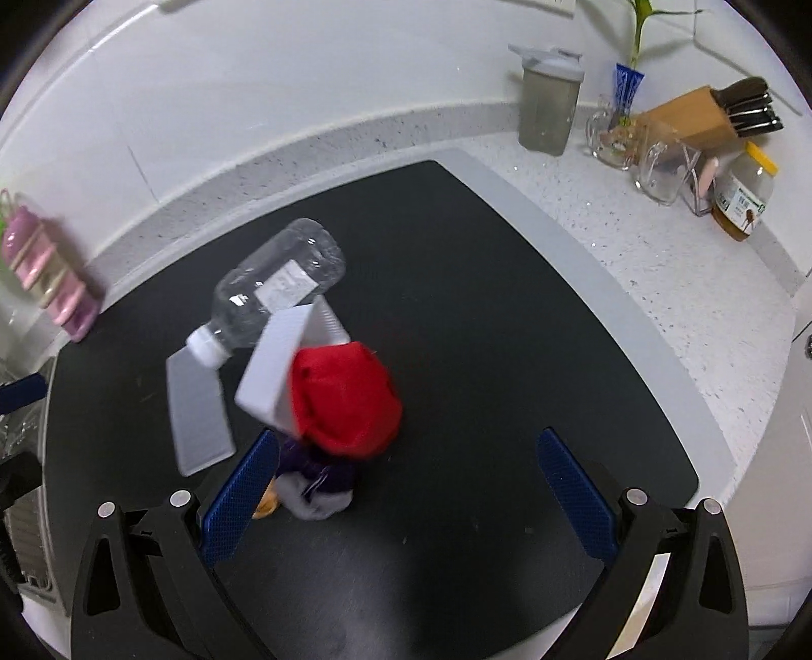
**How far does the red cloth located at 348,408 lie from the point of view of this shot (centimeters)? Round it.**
14 cm.

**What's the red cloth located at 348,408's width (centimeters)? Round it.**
5 cm.

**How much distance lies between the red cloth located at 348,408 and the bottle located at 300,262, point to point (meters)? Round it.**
0.11 m.

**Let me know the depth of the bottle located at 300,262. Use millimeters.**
198 mm.

